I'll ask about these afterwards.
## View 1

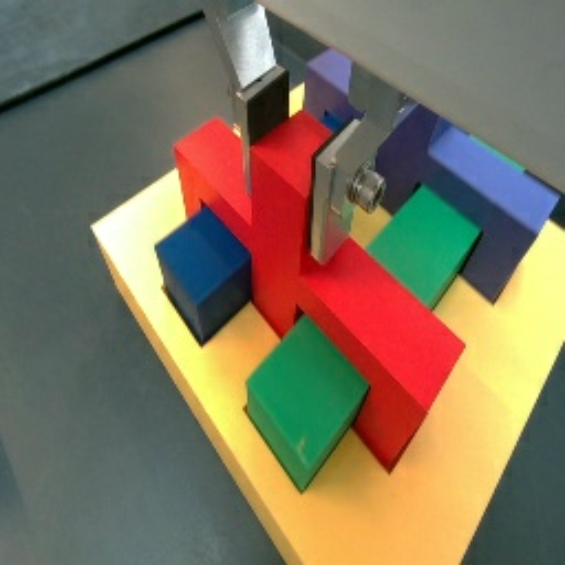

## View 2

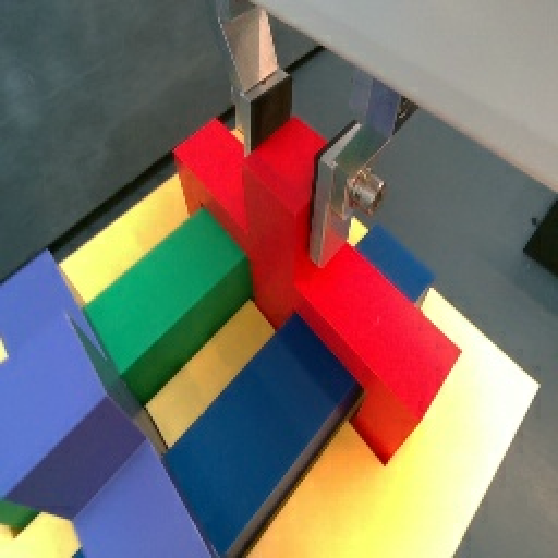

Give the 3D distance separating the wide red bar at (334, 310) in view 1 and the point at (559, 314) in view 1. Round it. 6 inches
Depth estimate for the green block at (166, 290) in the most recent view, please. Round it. 7 inches
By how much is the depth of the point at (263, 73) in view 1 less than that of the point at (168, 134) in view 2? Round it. 8 inches
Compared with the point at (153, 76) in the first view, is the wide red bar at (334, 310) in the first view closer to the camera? yes
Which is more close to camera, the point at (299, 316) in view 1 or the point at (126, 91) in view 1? the point at (299, 316) in view 1
